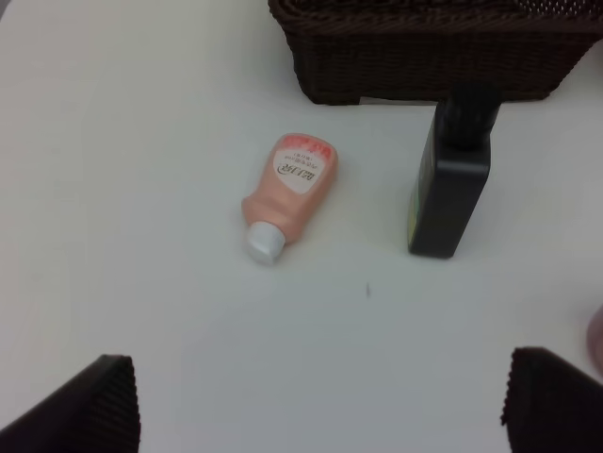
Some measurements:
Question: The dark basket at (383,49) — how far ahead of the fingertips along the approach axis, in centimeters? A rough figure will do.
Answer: around 39 centimeters

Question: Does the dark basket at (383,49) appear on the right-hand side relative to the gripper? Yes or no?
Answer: yes

